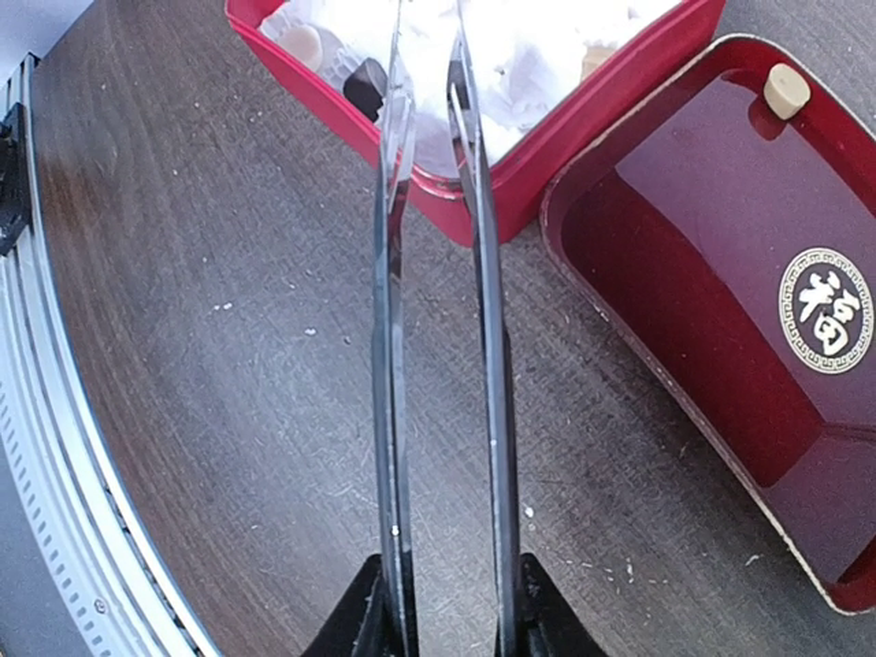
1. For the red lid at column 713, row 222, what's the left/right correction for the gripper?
Roughly 0.113m right for the red lid at column 713, row 222.
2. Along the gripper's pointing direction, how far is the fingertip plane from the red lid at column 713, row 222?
0.112m from the fingertips.
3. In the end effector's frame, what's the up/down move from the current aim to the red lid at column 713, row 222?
That's 0.058m up, gripper frame.
